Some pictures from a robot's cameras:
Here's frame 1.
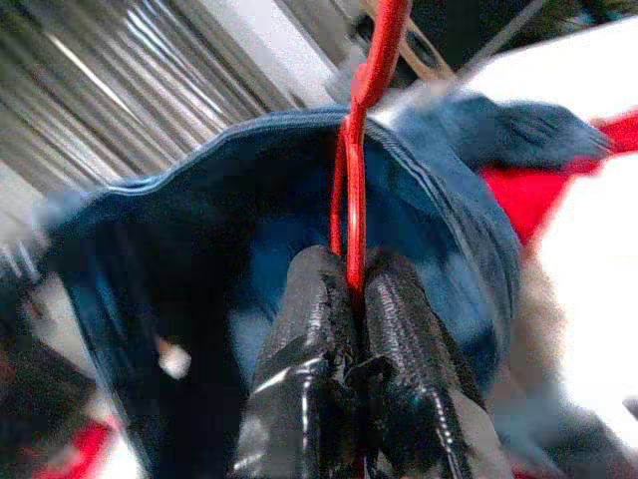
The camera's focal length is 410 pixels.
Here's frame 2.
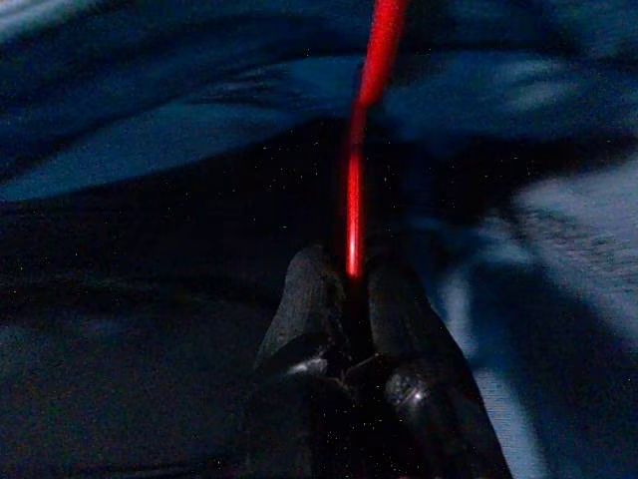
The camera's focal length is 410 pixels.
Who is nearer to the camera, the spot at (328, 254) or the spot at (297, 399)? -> The spot at (297, 399).
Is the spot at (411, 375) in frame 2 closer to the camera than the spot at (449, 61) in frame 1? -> Yes.
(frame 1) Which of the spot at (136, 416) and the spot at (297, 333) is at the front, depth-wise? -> The spot at (297, 333).
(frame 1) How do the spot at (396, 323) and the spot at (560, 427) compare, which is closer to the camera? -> The spot at (396, 323).
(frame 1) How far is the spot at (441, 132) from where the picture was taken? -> 28.5 cm.
